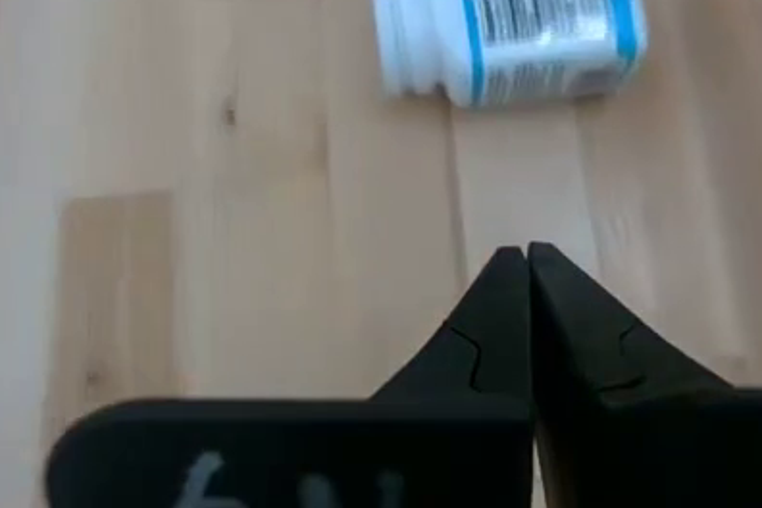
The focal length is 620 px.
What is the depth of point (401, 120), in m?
0.22
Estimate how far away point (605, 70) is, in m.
0.20
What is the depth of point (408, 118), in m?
0.22
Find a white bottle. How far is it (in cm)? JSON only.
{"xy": [516, 27], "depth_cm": 18.8}
